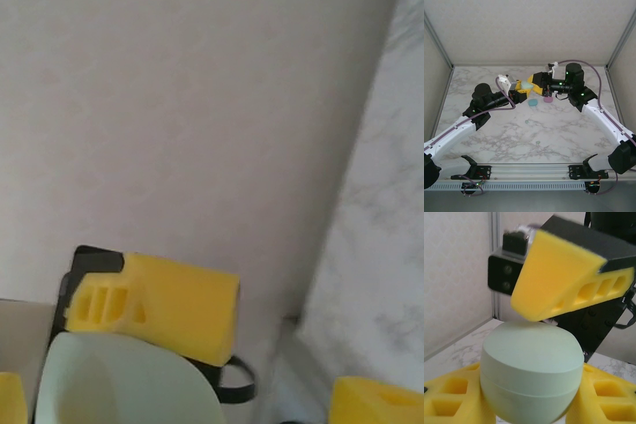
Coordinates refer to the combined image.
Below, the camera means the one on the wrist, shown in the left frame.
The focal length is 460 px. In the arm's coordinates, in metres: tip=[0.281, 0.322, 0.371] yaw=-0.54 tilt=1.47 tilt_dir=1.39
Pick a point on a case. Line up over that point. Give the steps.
Case: at (130, 415)
Where the gripper would land: (177, 394)
Error right in the image ≈ 0.010 m, after correcting for the viewing angle (in raw pixels, the point is left of the landing spot)
Error up in the image ≈ -0.008 m
Image right, in the arm's axes = (cos(yaw), sin(yaw)) = (cos(-0.54), sin(-0.54)) = (0.858, -0.514)
Image up, in the arm's axes = (-sin(yaw), cos(yaw)) = (0.514, 0.858)
Move = error right × image right + error up × image up = 0.010 × (0.858, -0.514) + (-0.008) × (0.514, 0.858) = (0.004, -0.012) m
Goal = tip + move = (0.281, 0.322) + (0.004, -0.012) = (0.285, 0.310) m
Distance to move = √(0.004² + (-0.012)²) = 0.013 m
Already lined up (within 0.02 m)? 0.013 < 0.02, so yes
